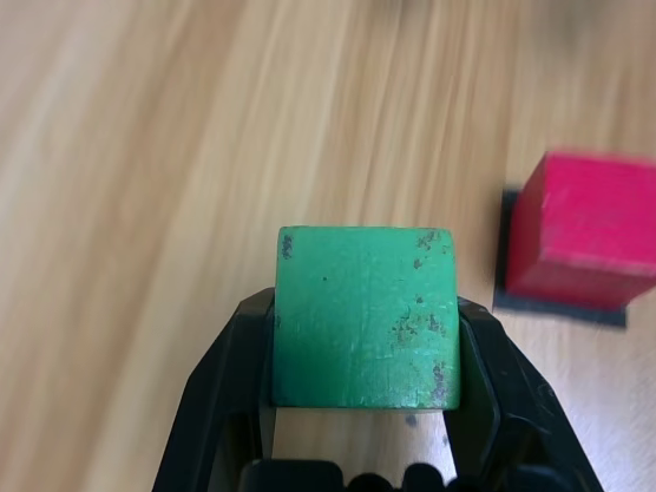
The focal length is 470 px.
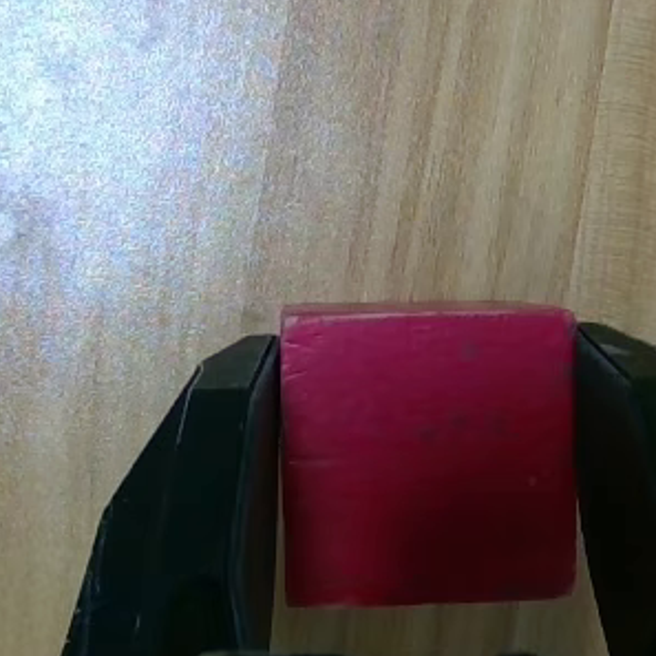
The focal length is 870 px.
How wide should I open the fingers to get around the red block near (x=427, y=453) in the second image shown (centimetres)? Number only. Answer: 3.8
